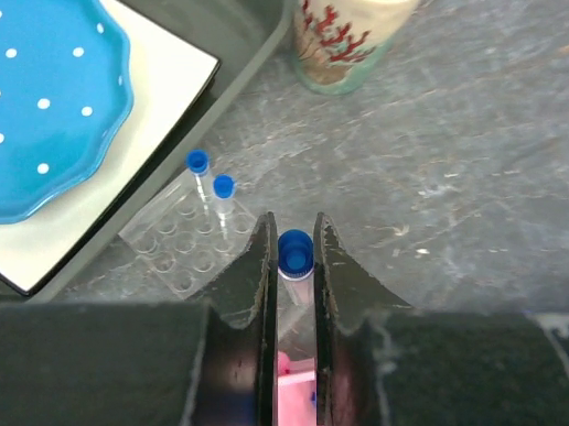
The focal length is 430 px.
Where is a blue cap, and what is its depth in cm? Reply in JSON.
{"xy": [294, 242], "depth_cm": 13.4}
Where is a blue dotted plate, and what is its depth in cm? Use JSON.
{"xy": [40, 89], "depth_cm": 30.1}
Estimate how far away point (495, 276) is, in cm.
36.3
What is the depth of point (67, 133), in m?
0.30
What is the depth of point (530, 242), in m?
0.38
